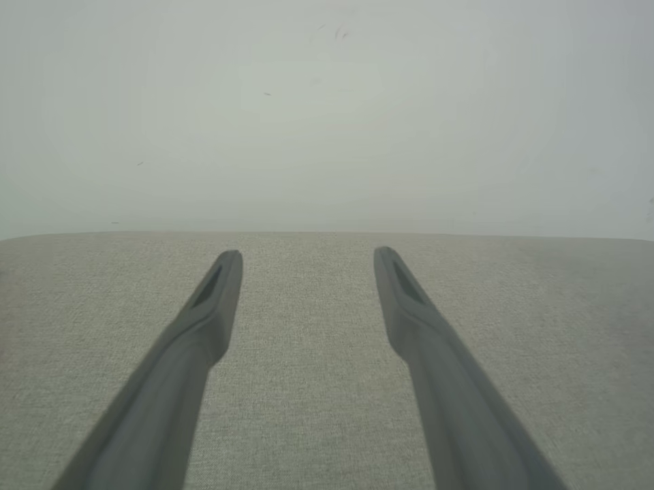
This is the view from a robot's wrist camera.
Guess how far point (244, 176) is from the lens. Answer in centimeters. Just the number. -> 56.9
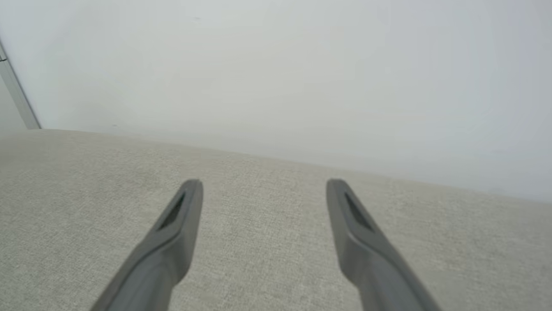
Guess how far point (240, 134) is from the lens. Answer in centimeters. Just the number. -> 60.6
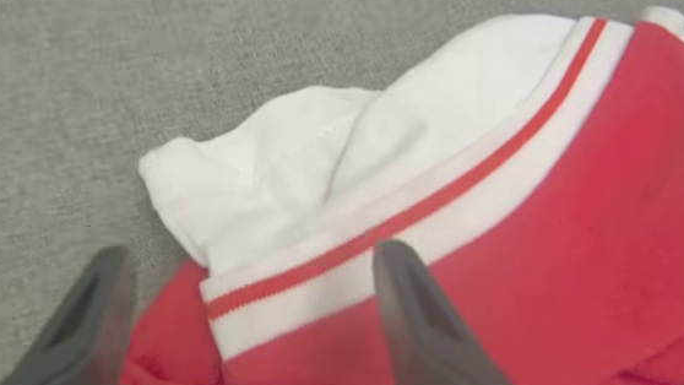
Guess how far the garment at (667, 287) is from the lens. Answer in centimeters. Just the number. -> 14.2
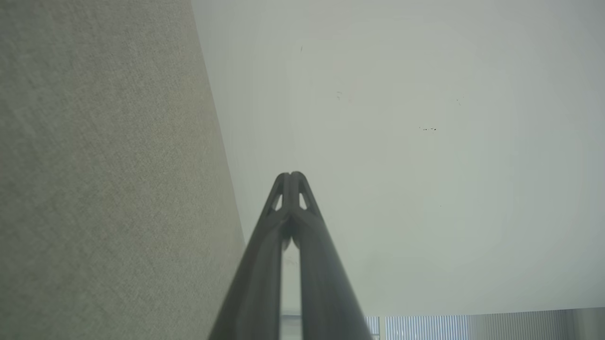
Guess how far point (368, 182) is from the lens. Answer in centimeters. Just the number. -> 73.2
